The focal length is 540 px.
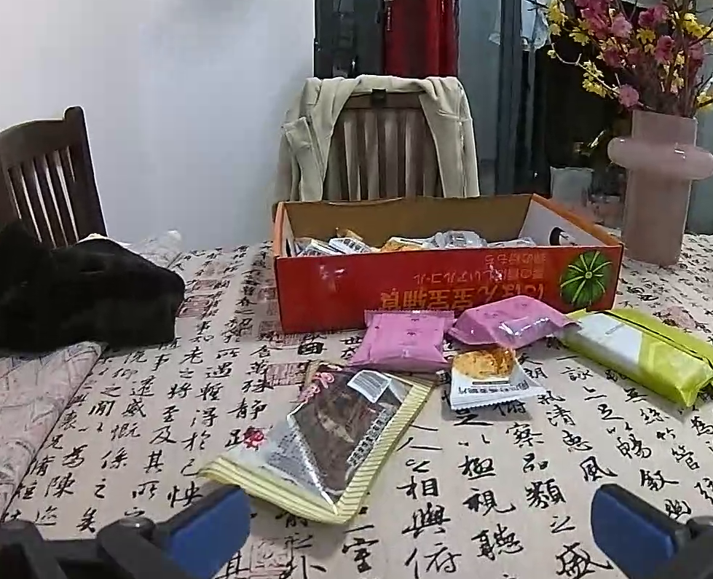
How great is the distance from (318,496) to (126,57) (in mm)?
1593

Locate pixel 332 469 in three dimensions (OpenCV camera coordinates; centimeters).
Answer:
(-1.4, 9.2, 27.1)

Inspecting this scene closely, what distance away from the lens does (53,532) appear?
0.814 ft

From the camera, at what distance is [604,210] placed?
3519mm

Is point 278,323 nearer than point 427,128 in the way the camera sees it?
Yes

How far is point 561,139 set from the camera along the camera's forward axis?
11.850ft

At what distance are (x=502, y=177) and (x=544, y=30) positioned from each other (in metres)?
0.892

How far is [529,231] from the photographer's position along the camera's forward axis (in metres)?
0.659

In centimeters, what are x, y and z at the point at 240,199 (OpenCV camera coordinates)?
(-42.0, -32.7, 192.6)

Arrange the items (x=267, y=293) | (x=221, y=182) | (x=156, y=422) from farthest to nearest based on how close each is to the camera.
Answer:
(x=221, y=182) > (x=267, y=293) > (x=156, y=422)

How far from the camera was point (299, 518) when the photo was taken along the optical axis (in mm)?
262

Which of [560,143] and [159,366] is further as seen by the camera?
[560,143]

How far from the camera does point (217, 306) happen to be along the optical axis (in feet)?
1.704

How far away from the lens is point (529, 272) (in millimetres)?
464

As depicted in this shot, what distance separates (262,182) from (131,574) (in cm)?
192.3

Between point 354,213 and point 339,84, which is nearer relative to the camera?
point 354,213

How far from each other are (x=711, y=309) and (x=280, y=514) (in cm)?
48.4

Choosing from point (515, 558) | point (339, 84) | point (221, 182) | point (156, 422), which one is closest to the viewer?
point (515, 558)

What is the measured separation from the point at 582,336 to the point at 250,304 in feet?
1.017

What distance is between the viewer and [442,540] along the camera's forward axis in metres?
0.244

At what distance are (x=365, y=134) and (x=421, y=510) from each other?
1.255 m

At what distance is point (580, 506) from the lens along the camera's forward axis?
0.837ft

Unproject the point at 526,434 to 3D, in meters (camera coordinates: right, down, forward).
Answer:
(0.106, 0.090, 0.320)
